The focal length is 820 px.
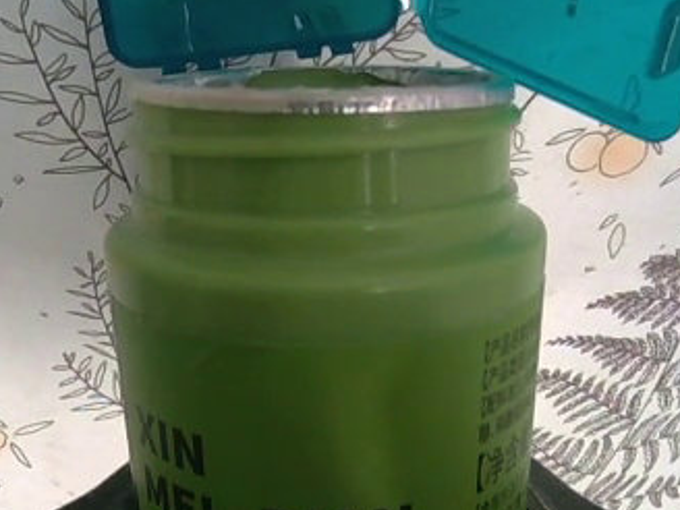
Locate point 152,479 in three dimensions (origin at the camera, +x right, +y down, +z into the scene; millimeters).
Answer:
(-21, 25, 87)

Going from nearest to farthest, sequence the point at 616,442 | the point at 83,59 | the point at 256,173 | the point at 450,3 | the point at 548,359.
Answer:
the point at 256,173, the point at 450,3, the point at 83,59, the point at 548,359, the point at 616,442

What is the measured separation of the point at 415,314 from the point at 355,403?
0.033 feet

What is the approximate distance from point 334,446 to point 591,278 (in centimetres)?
11.7

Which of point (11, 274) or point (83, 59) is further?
point (11, 274)

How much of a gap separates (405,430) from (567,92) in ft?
0.15

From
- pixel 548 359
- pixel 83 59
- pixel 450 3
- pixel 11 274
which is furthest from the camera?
pixel 548 359

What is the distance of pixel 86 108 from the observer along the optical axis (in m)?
0.14

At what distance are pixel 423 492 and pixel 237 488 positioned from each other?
19 mm

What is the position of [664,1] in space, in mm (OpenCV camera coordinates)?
(32, -25, 83)

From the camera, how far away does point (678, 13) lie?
0.08 meters

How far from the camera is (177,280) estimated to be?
76 millimetres

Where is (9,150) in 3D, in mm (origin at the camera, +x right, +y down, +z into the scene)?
(-55, -17, 138)

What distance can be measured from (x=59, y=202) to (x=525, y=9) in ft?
0.29

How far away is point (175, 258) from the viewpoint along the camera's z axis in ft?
0.25

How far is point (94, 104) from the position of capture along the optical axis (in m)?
0.14

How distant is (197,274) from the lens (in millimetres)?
75

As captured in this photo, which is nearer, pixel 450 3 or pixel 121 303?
pixel 121 303

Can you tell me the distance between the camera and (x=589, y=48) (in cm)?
9.2

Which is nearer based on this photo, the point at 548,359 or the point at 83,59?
the point at 83,59

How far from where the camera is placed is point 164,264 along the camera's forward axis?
7.7cm

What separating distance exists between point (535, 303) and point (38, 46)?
0.09m

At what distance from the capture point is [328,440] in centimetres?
7.6
